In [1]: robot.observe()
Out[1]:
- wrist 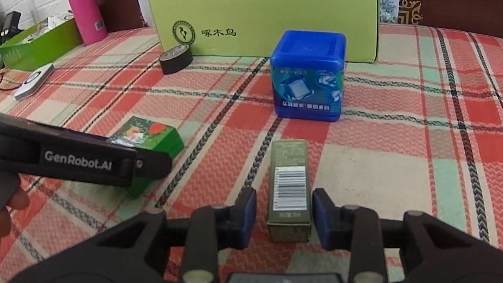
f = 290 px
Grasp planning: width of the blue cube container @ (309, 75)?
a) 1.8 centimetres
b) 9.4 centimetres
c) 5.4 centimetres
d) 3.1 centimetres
c
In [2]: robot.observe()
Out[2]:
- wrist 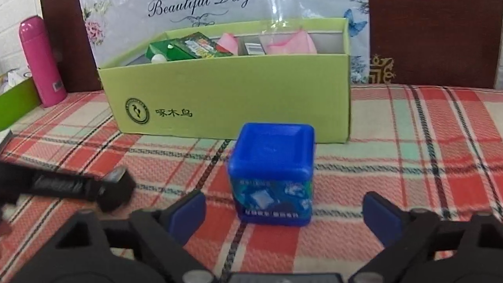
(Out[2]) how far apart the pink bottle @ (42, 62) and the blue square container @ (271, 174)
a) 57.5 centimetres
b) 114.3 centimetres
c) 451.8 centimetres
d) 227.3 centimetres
a
